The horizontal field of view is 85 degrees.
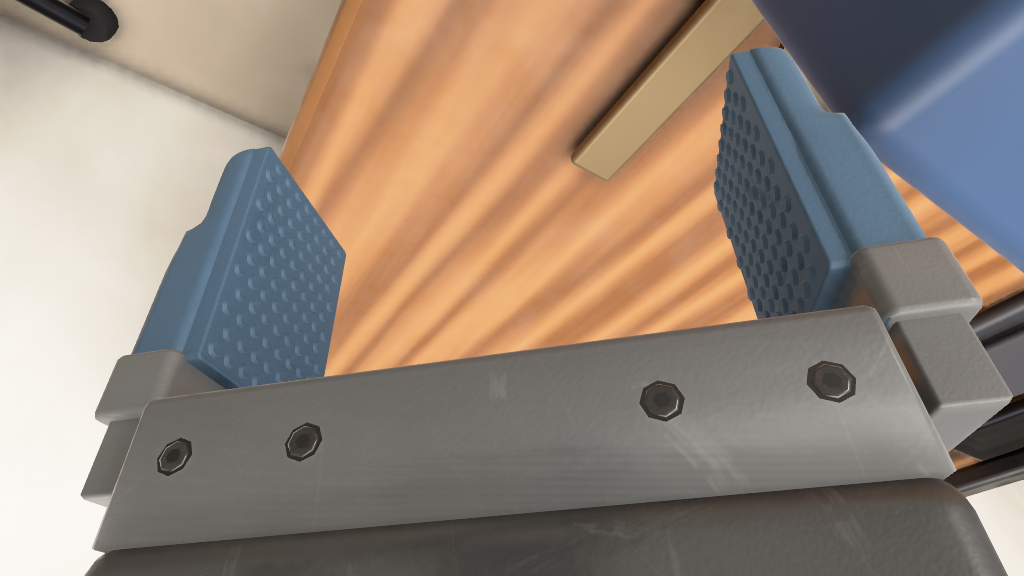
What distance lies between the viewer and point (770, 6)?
0.498 ft

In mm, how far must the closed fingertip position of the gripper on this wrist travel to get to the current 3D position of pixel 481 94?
180

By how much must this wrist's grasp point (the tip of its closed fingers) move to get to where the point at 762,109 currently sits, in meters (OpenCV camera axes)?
(0.044, -0.003, -0.033)

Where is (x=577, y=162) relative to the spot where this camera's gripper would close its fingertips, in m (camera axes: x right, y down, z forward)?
(0.038, -0.042, 0.182)

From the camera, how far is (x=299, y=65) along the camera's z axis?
3.472 ft

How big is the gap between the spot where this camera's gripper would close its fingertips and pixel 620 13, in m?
0.176

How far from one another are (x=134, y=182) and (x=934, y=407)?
3.654 ft

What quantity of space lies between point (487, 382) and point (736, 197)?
74mm

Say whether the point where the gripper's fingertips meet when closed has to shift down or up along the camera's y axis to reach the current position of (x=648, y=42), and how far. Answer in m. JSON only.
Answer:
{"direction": "up", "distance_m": 0.093}

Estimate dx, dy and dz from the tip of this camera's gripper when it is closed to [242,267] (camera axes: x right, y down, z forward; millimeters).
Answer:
(-48, 23, -25)

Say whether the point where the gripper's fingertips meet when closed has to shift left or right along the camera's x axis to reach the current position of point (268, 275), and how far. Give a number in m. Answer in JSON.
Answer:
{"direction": "left", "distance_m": 0.047}

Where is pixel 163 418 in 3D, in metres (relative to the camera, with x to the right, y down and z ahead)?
(-0.047, 0.018, 0.075)

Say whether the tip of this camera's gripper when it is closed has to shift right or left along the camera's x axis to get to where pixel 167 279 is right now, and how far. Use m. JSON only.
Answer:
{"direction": "left", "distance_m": 0.061}

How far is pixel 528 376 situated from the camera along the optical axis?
68 millimetres

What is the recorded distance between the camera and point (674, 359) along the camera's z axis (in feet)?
0.213

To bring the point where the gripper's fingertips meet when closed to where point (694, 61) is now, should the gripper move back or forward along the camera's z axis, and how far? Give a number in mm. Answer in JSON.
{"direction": "forward", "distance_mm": 139}

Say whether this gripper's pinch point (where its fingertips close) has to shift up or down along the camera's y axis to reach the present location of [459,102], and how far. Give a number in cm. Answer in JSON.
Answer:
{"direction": "up", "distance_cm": 7.1}

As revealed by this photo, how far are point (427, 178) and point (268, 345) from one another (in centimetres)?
23.7

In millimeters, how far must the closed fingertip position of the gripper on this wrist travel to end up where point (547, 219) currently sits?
235

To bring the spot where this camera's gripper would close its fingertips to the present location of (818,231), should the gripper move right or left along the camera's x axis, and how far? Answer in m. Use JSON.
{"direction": "right", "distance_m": 0.045}
